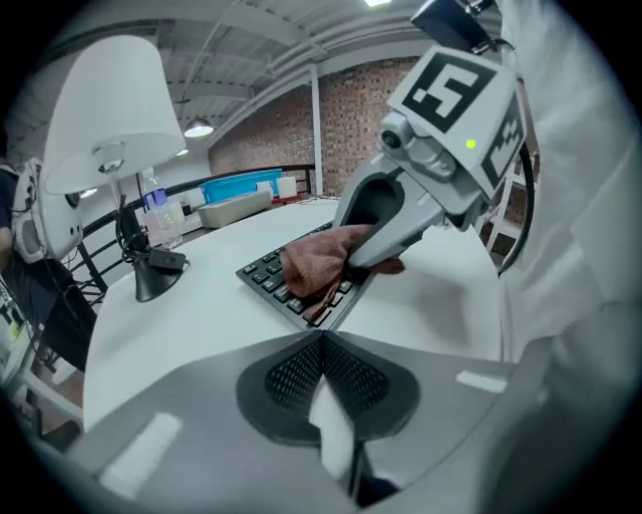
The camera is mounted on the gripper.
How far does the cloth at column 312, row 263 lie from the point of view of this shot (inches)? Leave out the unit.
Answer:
4.7
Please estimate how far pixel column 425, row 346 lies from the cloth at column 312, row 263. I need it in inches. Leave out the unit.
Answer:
4.5
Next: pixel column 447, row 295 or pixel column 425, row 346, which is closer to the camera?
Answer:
pixel column 425, row 346
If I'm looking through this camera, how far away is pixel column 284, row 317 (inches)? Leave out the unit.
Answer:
5.3
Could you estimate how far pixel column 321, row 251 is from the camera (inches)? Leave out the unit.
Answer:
5.0
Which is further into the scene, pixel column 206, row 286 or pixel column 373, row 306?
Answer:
pixel column 206, row 286
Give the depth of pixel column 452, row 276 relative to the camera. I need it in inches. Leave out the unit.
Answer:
6.3
